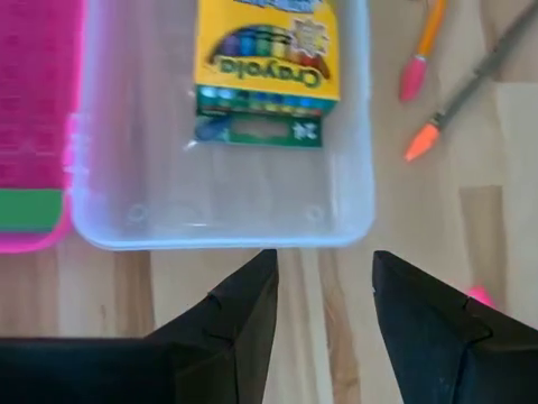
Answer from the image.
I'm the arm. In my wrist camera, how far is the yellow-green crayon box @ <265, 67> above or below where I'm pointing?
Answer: You need 5.8cm up.
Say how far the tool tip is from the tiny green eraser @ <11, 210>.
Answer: It measures 15.3cm.
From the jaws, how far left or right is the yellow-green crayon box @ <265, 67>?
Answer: It's 2.7cm to the left.
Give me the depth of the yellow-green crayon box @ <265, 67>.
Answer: 17.7cm, roughly.
